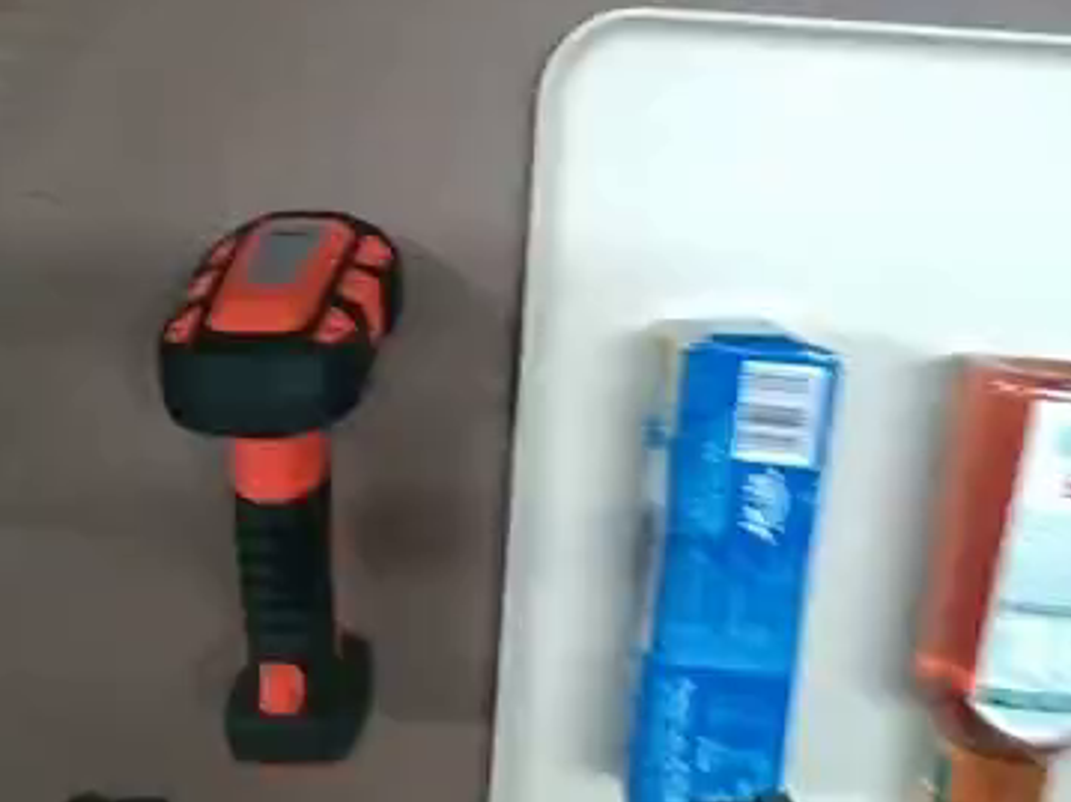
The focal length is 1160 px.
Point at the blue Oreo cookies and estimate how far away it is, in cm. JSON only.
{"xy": [723, 567], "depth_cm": 39.6}
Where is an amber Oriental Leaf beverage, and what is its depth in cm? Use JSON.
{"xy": [1027, 597], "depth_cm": 38.3}
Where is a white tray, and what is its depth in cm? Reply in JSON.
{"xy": [887, 156], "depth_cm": 41.6}
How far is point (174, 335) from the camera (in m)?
0.371
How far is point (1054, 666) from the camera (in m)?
0.387
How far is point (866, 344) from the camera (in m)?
0.431
